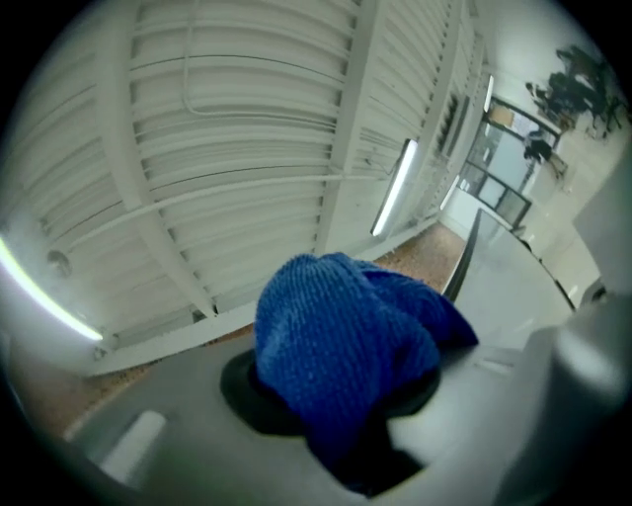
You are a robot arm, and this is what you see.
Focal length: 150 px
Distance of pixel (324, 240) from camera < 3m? yes
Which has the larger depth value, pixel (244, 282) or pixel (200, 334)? pixel (244, 282)
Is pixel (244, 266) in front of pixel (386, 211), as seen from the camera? yes
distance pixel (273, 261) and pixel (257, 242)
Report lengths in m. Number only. 0.35
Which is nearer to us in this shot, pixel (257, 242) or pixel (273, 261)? pixel (257, 242)
